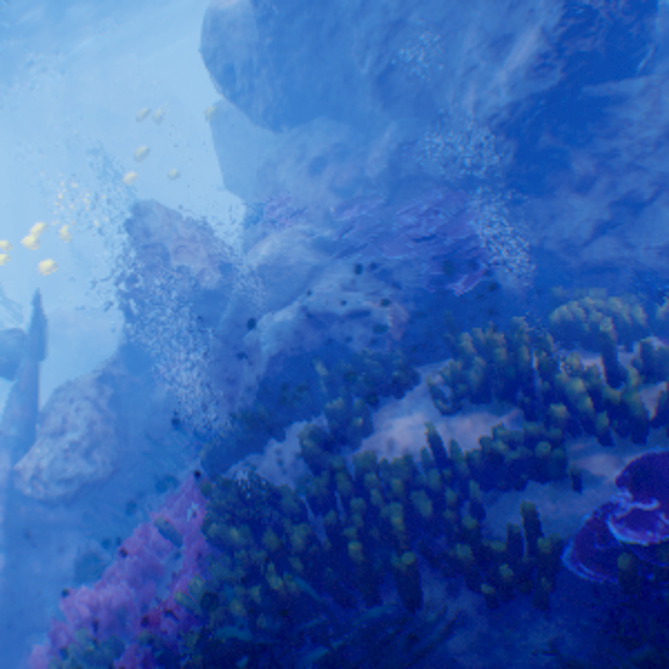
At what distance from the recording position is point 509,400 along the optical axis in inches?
355

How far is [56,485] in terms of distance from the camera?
12.3m

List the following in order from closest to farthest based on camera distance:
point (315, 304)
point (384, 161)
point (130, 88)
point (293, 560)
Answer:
point (293, 560) < point (315, 304) < point (384, 161) < point (130, 88)

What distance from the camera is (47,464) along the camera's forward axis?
40.9 feet

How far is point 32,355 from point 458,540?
13074 mm

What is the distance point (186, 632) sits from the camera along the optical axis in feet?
21.8

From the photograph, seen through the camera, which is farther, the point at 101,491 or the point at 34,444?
the point at 101,491

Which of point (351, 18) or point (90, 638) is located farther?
point (351, 18)

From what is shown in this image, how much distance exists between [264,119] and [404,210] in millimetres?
7169

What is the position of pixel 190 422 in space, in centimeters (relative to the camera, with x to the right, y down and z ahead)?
(-298, 174, 1428)

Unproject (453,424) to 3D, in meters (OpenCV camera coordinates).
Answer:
(1.31, 1.02, 8.95)

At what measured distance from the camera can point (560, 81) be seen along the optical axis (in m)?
10.2

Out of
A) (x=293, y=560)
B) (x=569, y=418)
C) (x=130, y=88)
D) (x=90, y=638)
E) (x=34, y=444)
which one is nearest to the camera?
(x=293, y=560)

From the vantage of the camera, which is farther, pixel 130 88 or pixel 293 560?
pixel 130 88

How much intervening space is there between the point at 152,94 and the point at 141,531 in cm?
4126

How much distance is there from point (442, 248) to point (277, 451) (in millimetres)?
4145

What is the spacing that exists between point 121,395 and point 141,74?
3785 cm

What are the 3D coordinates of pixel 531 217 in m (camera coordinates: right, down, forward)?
(2.98, -1.90, 11.87)

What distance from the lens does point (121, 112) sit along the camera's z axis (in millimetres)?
44713

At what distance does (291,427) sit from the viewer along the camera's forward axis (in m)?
10.8

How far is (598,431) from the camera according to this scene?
7843 millimetres

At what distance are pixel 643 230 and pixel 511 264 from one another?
5.79 feet

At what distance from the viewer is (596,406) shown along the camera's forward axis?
27.0 ft
